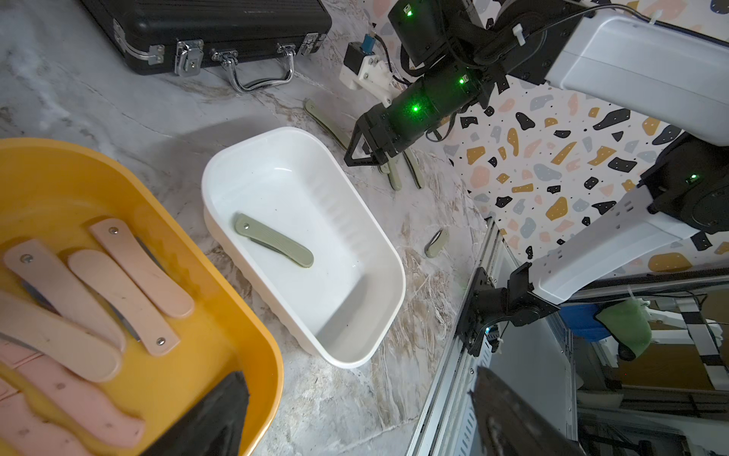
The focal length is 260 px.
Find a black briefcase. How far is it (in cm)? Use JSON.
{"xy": [168, 35], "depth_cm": 24.3}
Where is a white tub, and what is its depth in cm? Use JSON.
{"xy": [277, 178], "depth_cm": 32.8}
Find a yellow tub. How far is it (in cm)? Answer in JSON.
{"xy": [64, 187], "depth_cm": 19.1}
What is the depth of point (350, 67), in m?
0.341
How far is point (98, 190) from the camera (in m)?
0.199
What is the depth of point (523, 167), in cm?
65.7
